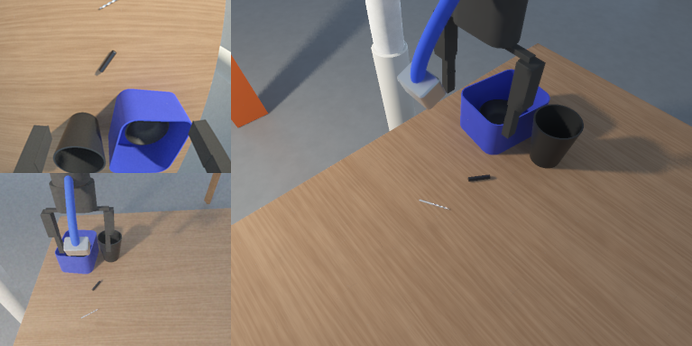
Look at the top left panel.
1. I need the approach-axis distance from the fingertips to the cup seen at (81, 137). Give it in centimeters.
10 centimeters
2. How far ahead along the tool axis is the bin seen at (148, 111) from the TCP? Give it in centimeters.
12 centimeters
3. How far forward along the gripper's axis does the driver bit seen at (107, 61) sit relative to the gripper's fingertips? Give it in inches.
7 inches
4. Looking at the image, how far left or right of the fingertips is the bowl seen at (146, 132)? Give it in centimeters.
8 centimeters right
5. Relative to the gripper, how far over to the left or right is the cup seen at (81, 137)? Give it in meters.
0.05 meters left
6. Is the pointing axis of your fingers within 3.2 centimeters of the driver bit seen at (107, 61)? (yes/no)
Yes
